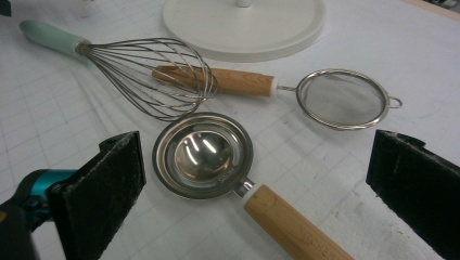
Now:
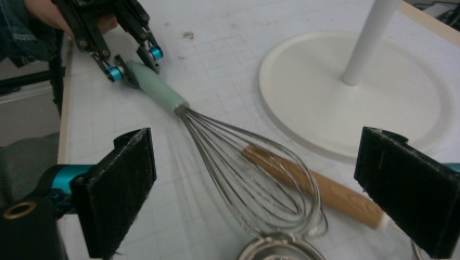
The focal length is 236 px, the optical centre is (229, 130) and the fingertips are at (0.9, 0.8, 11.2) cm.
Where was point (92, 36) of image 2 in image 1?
out of view
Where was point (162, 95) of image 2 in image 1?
[59, 40]
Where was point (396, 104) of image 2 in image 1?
[282, 14]
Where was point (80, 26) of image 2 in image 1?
out of view
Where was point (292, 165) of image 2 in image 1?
[196, 68]
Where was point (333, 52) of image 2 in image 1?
out of view
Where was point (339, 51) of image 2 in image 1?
out of view
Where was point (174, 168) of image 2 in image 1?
[86, 102]
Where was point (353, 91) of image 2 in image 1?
[247, 11]
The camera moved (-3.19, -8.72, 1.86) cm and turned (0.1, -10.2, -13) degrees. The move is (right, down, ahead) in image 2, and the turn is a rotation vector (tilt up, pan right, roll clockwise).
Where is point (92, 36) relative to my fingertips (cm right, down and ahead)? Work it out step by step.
In image 1: out of view, so can't triangulate
Depth by eye ≈ 24.6 cm
Right of the camera ≈ -14.4 cm
Down from the camera ≈ -9.9 cm
Offset = (right, down, depth) - fingertips = (-14.4, -9.9, 24.6) - (0.9, 0.8, 11.2) = (-15.3, -10.7, 13.4) cm
Between the fingers? no
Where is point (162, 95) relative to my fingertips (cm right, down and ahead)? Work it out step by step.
In image 1: (59, 40)
Lens distortion: small
Without the rotation = (59, 40) rotated by (-0.1, 10.2, 13) degrees = (137, 21)
Parallax in y = 21 - 95 = -74 px
Pixels from centre = 21 - 130 = -109 px
Depth = (focal length * move down - pixels from centre * move ahead) / parallax = (236 * (-8.72) - (-109) * 1.86) / (-74) = (-2057.92 - (-202.74)) / (-74) = -1855.18 / (-74) = 25.1 cm
Right of the camera = (x - centre x) * depth / focal length = (162 - 229) * 25.1 / 236 = -7.1 cm
Down from the camera = (y - centre y) * depth / focal length = (95 - 130) * 25.1 / 236 = -3.7 cm
Offset = (right, down, depth) - fingertips = (-7.1, -3.7, 25.1) - (0.9, 0.8, 11.2) = (-8.0, -4.5, 13.9) cm
Between the fingers? no
